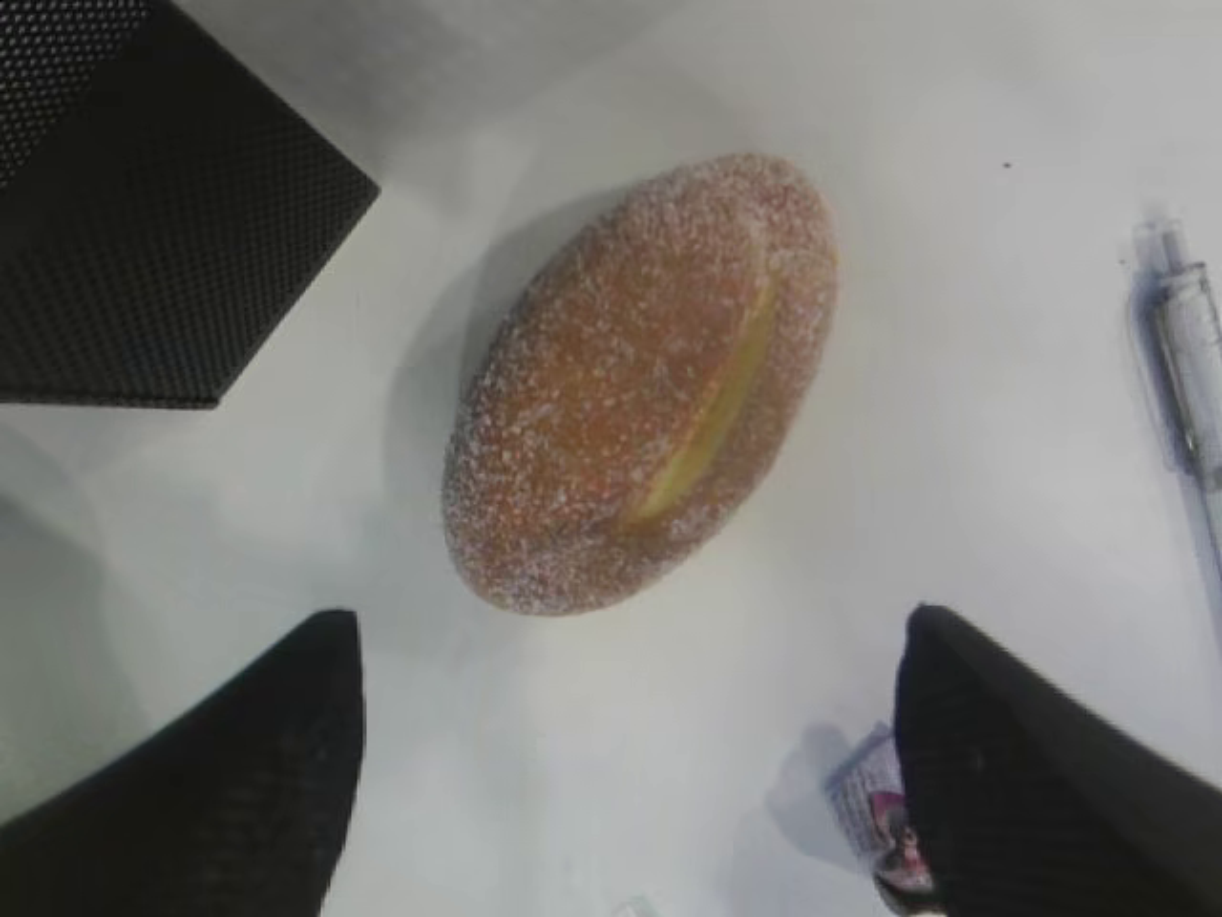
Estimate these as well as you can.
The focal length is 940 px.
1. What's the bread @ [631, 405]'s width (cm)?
Around 5.8 cm, I'd say.
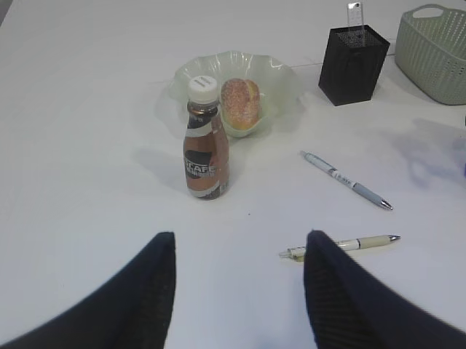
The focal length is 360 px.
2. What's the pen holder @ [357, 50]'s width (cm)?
Around 9.3 cm, I'd say.
